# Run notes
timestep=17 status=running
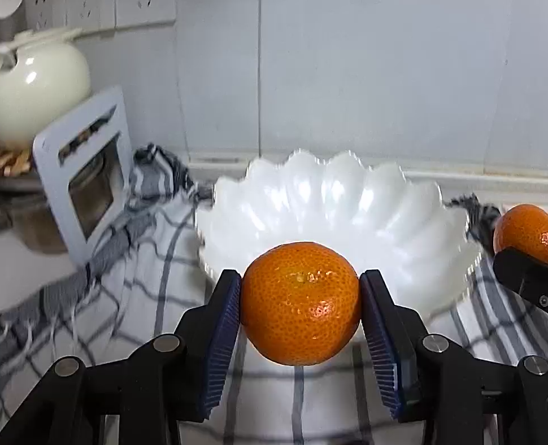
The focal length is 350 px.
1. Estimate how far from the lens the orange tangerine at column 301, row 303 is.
10 cm
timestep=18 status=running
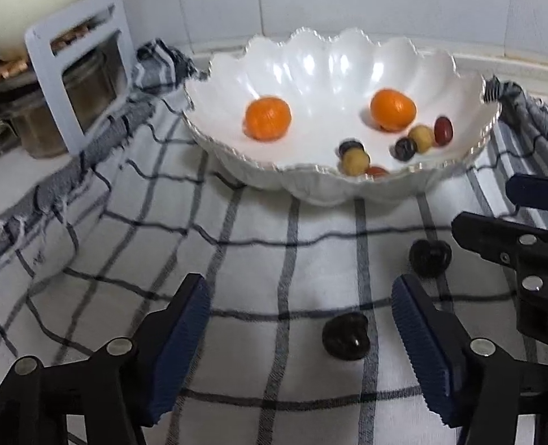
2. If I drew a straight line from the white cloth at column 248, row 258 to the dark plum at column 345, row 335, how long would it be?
9 cm
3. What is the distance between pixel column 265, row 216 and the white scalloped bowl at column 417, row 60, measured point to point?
26 cm
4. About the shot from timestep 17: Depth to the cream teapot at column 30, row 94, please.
29 cm
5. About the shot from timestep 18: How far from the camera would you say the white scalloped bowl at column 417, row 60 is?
34 cm
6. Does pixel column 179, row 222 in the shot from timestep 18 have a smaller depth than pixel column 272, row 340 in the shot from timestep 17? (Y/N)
N
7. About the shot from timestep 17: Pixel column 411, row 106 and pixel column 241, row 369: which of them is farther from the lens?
pixel column 411, row 106
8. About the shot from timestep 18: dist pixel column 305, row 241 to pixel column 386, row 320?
8 cm
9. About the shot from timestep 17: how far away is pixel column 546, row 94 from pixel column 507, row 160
12 cm
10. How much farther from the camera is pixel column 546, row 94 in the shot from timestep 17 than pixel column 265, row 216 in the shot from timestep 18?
10 cm
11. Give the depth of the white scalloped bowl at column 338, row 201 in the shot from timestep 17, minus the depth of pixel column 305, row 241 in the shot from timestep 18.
19 cm
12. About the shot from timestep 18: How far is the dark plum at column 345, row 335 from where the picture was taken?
18 cm
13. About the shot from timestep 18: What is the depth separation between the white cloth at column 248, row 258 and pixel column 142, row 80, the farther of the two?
15 cm
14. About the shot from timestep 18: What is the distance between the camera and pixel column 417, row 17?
36 cm
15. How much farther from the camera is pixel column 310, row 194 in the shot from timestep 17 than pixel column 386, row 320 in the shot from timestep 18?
24 cm
